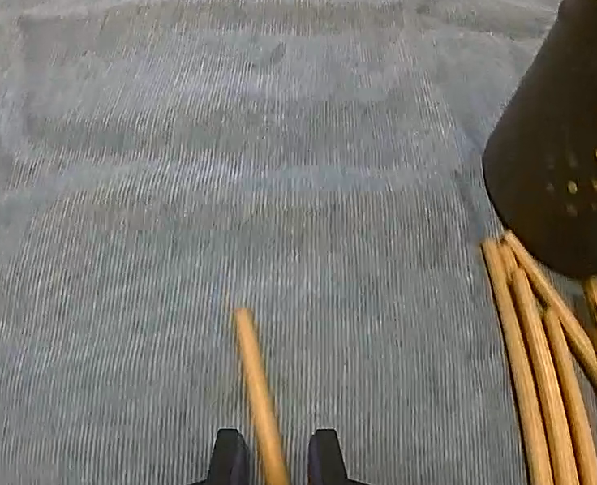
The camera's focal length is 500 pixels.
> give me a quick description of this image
A gripper's fingertips are on either side of a thin wooden stick over a ribbed grey-blue cloth, with more sticks at the right beside a dark round-based container.
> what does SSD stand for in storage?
solid-state drive
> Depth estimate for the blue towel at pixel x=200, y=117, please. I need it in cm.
17.7 cm
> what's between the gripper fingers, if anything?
a thin wooden stick, not clear if gripped
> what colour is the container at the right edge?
dark brown or black
